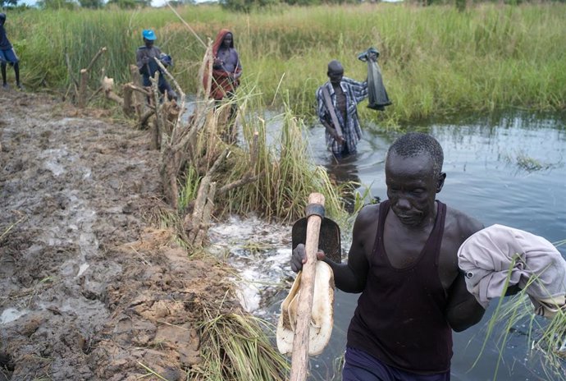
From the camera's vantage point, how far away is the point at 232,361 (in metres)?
2.89

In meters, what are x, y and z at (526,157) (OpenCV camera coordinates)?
(3.09, -0.42, 7.19)

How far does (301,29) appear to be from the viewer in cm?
1296

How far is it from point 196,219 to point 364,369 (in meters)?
2.48

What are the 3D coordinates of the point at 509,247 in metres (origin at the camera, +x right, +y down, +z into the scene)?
(0.62, 0.15, 1.54)

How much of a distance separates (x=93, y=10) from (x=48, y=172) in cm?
785

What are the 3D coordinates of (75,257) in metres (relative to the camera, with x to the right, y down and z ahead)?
(-1.39, 0.45, 3.77)

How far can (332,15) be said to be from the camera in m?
13.4

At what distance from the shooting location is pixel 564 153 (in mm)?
7527

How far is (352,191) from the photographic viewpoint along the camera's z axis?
20.3 ft

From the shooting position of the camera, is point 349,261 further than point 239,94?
No

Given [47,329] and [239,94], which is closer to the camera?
[47,329]

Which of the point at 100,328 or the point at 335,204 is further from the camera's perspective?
the point at 335,204

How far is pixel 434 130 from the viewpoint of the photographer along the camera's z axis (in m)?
8.66

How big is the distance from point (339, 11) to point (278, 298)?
37.1ft

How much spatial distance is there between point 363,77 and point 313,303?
27.0ft

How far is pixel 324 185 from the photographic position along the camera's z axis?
5316mm

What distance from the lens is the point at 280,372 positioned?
306cm

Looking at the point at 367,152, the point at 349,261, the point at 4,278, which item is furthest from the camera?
the point at 367,152

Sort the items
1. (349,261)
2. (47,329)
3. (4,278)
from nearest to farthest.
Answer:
(349,261)
(47,329)
(4,278)

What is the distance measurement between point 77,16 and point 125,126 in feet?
14.7

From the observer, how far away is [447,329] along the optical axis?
2078 mm

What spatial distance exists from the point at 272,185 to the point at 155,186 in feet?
3.48
